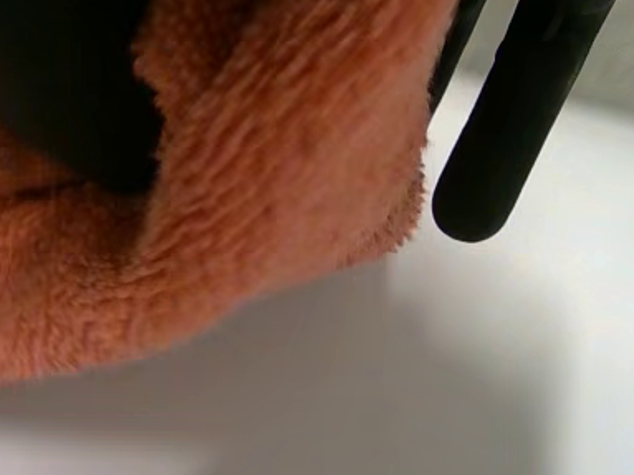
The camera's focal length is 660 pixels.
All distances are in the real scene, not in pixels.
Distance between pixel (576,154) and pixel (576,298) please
21.8cm.

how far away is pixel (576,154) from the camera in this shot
41.4cm.

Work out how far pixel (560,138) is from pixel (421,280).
29.1cm.

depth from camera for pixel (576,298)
22.2cm.

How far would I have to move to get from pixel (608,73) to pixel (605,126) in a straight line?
8.6cm.

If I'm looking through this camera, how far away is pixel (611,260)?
25.7cm.

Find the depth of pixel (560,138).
45.6cm.

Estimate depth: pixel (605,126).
54.1cm.

